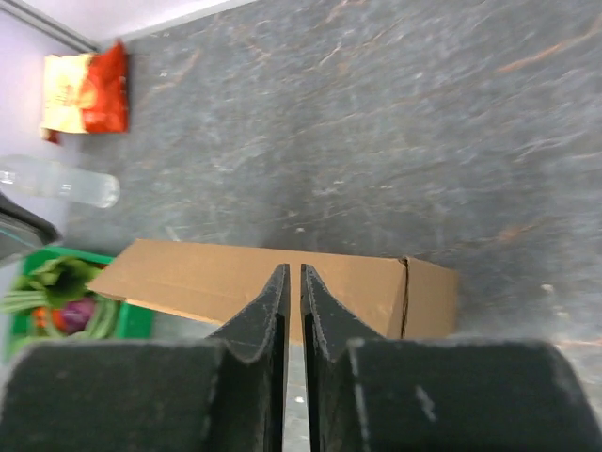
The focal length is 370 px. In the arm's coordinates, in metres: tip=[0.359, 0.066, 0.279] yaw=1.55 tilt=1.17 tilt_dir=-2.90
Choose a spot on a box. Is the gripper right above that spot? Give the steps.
Box: at (201, 282)
Going straight down, the gripper lands at: (366, 281)
Offset right in the picture ≈ -0.126 m
Offset up in the picture ≈ 0.004 m
Picture right, in the arm's axes = (cos(yaw), sin(yaw)) = (cos(1.55), sin(1.55)) = (0.021, 1.000)
Picture up, in the arm's axes = (-sin(yaw), cos(yaw)) = (-1.000, 0.021)
Move = offset right × picture right + offset up × picture up = -0.126 × (0.021, 1.000) + 0.004 × (-1.000, 0.021) = (-0.007, -0.126) m
Goal = tip + move = (0.359, 0.066) + (-0.007, -0.126) = (0.352, -0.060) m
Distance to move = √((-0.007)² + (-0.126)²) = 0.126 m
Lined up (within 0.02 m)? 0.126 ≥ 0.02, so no
